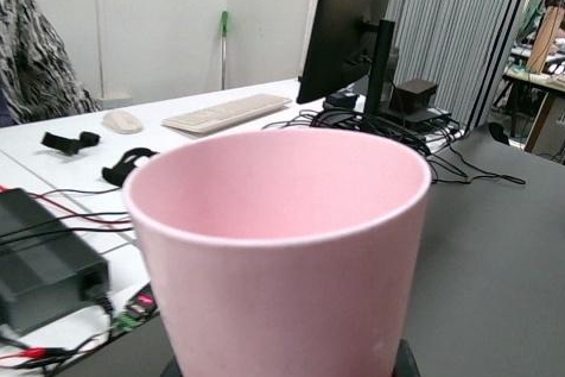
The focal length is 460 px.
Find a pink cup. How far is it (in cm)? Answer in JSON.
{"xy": [235, 259], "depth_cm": 8.1}
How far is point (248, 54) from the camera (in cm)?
267.9
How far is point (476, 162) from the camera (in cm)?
129.0
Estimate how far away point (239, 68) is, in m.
2.745
